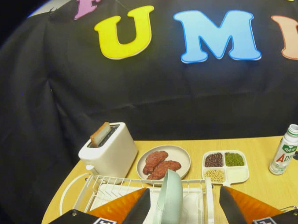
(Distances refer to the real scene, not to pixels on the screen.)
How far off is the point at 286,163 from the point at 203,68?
20.41 inches

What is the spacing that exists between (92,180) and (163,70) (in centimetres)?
58.0

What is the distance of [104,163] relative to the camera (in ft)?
1.355

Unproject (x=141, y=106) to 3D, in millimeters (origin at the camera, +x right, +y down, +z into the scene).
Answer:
(-38, -29, 716)

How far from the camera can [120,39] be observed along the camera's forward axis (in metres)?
0.594

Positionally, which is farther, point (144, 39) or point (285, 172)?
point (144, 39)

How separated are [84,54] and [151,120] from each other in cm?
55.9

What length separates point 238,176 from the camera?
0.335 m

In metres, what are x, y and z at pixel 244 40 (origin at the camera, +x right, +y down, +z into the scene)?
(0.359, -0.370, 0.440)

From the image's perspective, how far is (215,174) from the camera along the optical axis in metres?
0.371

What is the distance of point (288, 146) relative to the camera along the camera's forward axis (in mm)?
232

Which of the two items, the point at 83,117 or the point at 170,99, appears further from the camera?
the point at 83,117

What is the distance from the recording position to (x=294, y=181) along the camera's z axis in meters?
0.219

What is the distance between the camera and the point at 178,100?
647 millimetres

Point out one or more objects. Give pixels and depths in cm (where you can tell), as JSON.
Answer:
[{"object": "pale green plate", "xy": [167, 208]}, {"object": "white toaster", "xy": [109, 151], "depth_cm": 44.3}, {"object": "white wire dish rack", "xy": [209, 214]}, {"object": "basket", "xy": [192, 218], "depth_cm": 25.2}, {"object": "milk bottle", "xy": [284, 149], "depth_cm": 24.7}]

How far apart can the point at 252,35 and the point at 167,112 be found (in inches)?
22.71

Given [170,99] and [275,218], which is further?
[170,99]

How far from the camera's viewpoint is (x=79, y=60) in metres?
0.677
